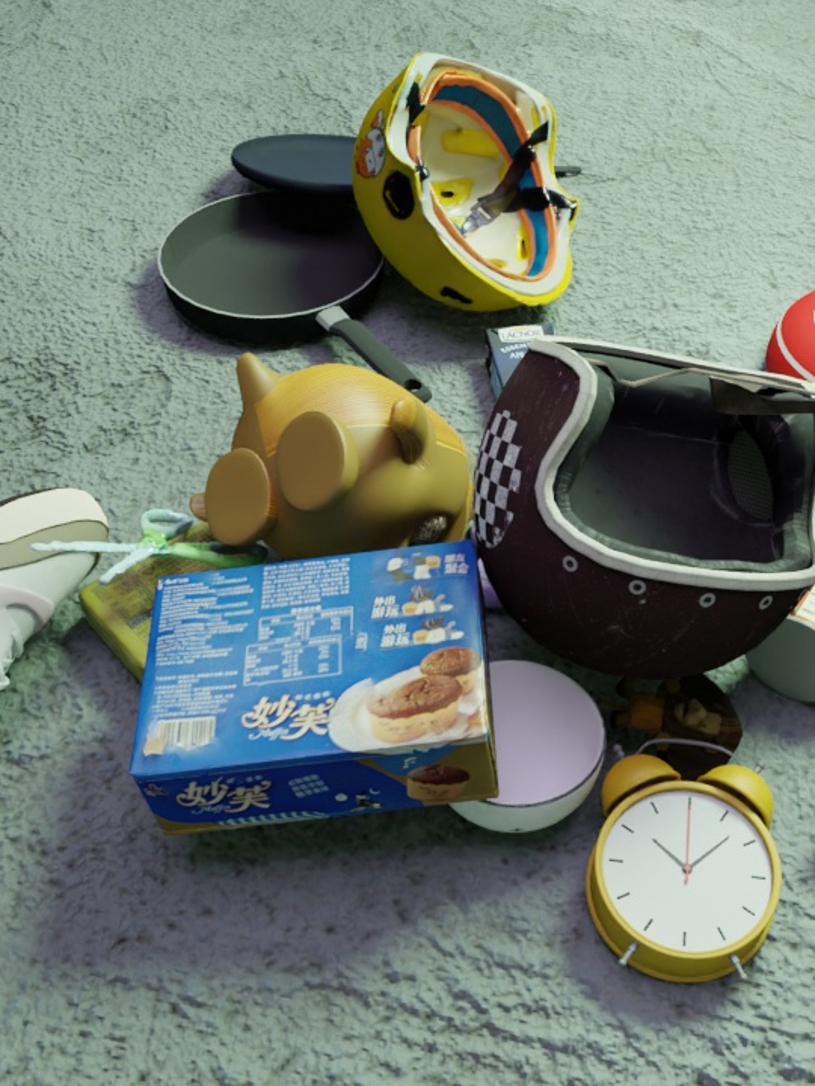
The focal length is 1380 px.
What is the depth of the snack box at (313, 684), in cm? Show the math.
Edges: (137, 712), (488, 673)
Real size across the line of sight ≈ 21.4 cm
Size in pixels = √((488 − 137)² + (712 − 673)²) = 353 px
Depth = focal length × real size ÷ size in pixels = 1380 × 21.4 ÷ 353 = 83.7 cm
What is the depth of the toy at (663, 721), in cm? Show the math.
Edges: (606, 728), (743, 729)
Real size across the line of sight ≈ 8.9 cm
Size in pixels = √((743 − 606)² + (729 − 728)²) = 137 px
Depth = focal length × real size ÷ size in pixels = 1380 × 8.9 ÷ 137 = 89.6 cm
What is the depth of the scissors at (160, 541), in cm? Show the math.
Edges: (32, 544), (261, 557)
Real size across the line of sight ≈ 15.2 cm
Size in pixels = √((261 − 32)² + (557 − 544)²) = 229 px
Depth = focal length × real size ÷ size in pixels = 1380 × 15.2 ÷ 229 = 91.6 cm
